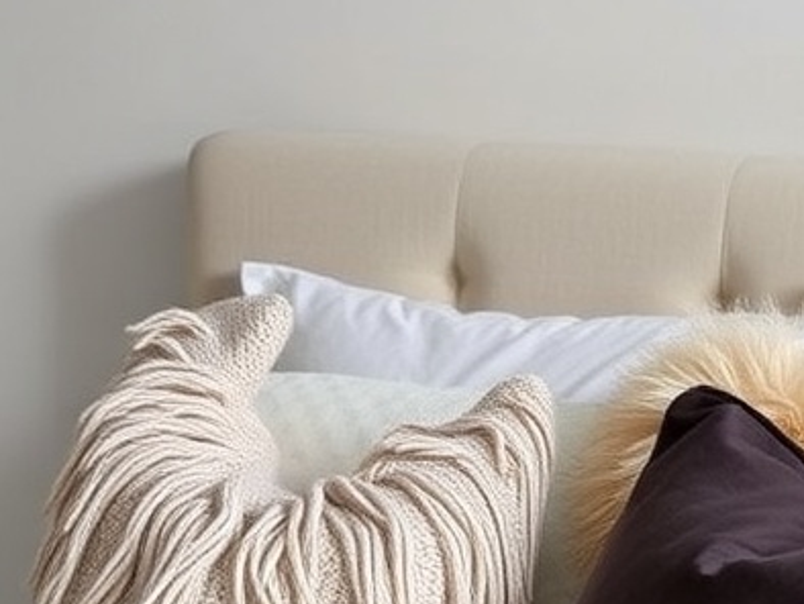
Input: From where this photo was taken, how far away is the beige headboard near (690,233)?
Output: 3.95 meters
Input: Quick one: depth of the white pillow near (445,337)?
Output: 3.87 meters
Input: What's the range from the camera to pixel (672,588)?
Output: 3.10 meters
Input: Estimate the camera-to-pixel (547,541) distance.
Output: 3.42 meters
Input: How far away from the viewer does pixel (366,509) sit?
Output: 3.26 meters
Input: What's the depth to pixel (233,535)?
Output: 3.25 meters
